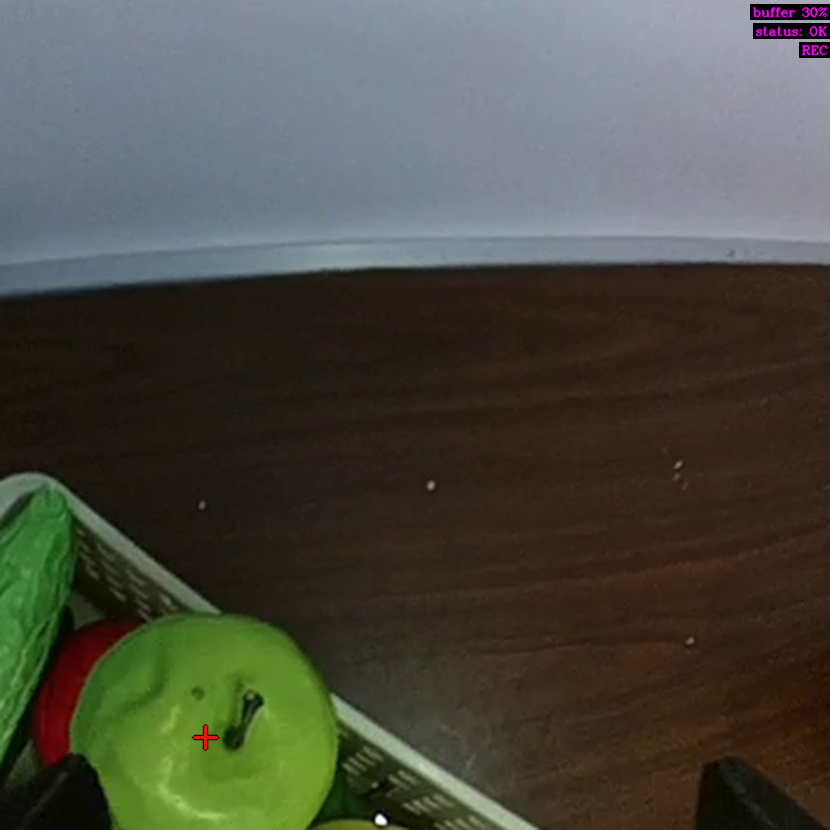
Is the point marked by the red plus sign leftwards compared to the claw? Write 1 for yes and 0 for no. 1
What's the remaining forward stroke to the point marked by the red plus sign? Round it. 7 cm
